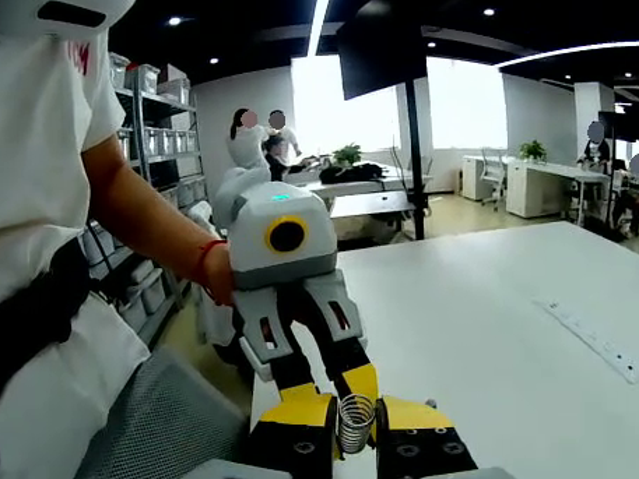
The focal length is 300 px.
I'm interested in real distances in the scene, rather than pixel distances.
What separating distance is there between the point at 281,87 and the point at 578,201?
4.712 meters

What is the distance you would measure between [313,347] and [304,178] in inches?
93.44

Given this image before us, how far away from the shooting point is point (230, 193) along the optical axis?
202mm

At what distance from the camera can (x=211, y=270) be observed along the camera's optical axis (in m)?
0.266

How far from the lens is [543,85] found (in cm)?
410.6

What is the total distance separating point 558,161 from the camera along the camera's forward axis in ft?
14.815

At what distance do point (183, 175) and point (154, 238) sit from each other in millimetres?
3537

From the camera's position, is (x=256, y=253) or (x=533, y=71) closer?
(x=256, y=253)

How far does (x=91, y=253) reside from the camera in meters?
1.283

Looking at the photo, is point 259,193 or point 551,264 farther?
point 551,264

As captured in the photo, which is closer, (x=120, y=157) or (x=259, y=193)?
(x=259, y=193)

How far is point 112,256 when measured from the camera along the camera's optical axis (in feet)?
4.885

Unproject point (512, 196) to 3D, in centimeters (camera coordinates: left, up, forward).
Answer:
(-263.3, 64.2, 345.1)

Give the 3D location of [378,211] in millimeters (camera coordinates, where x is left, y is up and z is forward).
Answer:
(-195, 94, 975)

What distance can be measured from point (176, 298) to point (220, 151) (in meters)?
2.945

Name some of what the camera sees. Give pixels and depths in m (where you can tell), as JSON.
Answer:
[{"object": "spring", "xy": [355, 421]}, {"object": "strip", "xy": [589, 335], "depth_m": 0.356}]

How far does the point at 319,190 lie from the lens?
227.7 centimetres

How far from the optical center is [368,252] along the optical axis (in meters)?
0.878
